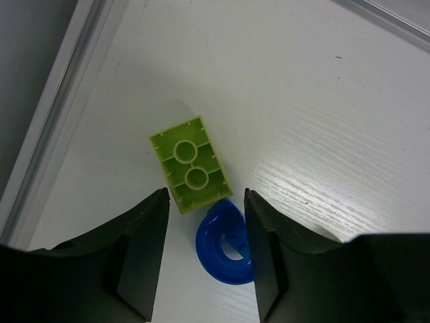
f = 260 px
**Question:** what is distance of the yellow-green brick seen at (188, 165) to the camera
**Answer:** 14.7 cm

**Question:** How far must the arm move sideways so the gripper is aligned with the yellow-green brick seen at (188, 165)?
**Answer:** left: 0.9 cm

